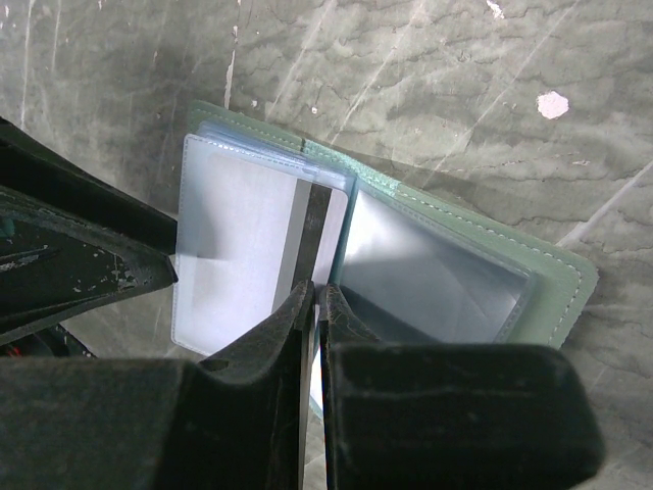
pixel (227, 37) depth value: 6.2 inches
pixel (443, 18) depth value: 4.5 inches
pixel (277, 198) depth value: 5.7 inches
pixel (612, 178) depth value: 4.0 inches
